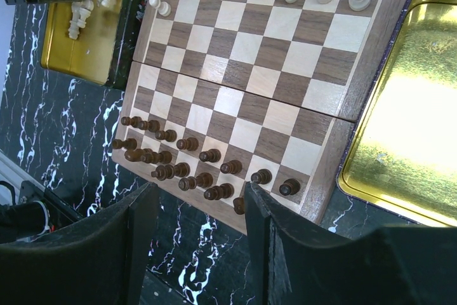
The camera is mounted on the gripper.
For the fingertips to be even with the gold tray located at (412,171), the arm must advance 5.6 cm.
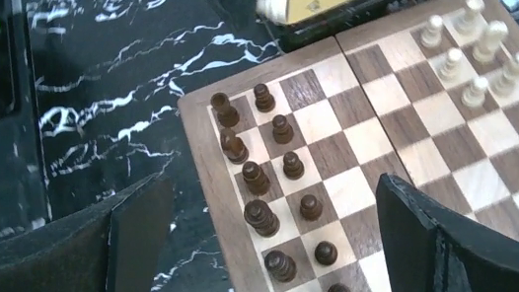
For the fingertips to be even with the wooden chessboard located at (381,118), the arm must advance 13.6 cm.
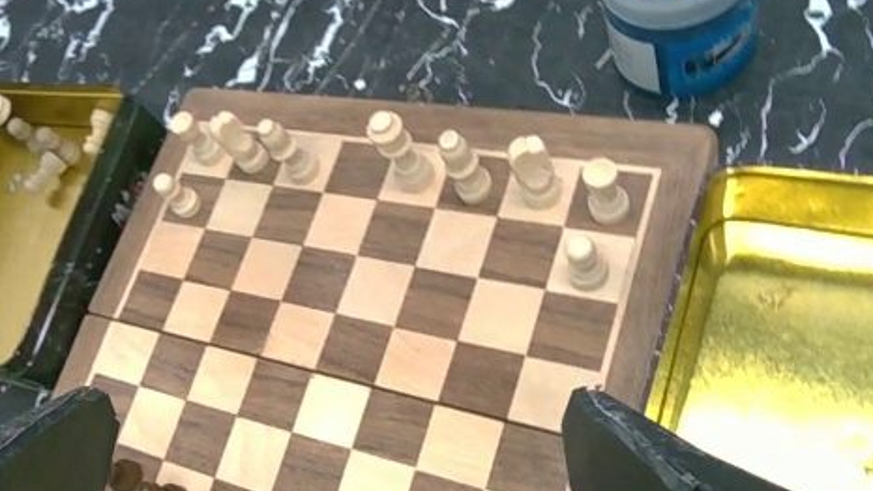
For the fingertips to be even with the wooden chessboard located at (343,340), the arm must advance 14.5 cm.
